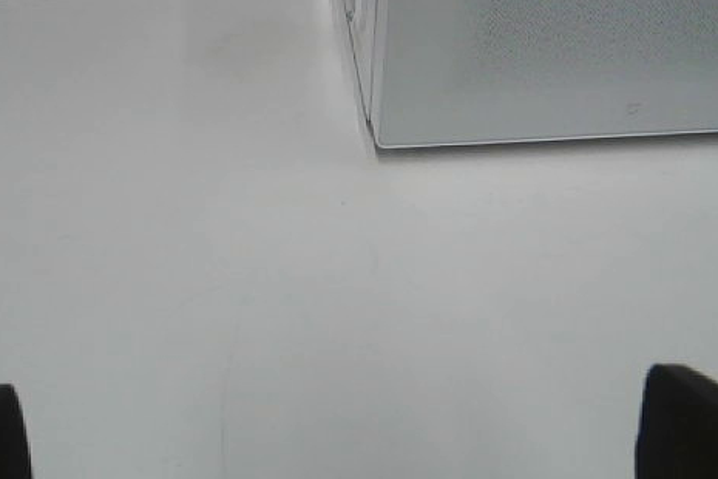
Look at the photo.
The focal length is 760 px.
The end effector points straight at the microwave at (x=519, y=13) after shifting five inches right and one inch up.
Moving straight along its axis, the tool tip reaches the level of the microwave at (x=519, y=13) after fifteen inches.
